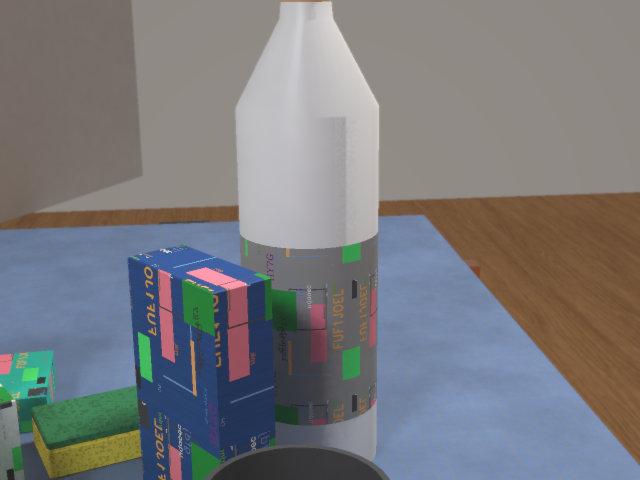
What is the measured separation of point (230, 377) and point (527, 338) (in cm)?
41.0

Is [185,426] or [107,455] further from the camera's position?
[107,455]

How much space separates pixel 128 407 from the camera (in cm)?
62.0

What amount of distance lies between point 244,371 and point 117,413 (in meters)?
0.179

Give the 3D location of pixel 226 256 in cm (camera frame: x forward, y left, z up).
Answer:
(105.2, 10.8, -1.9)

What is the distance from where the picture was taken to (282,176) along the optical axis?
20.66 inches

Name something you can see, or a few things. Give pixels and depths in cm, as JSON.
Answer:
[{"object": "bottle", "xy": [314, 226], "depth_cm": 53.1}]

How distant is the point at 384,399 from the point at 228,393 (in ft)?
0.812

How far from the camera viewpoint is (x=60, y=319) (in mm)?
861

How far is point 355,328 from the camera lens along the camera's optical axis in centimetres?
55.9

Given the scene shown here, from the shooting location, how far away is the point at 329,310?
547mm

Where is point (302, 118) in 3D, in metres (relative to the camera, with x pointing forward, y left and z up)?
(0.513, 0.010, 0.069)

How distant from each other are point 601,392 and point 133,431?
2.385 metres

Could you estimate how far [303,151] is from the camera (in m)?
0.519

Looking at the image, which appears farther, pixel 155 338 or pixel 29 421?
pixel 29 421

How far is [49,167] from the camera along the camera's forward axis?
505.9 centimetres

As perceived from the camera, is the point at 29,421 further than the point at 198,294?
Yes

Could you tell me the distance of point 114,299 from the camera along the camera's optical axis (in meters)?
0.913
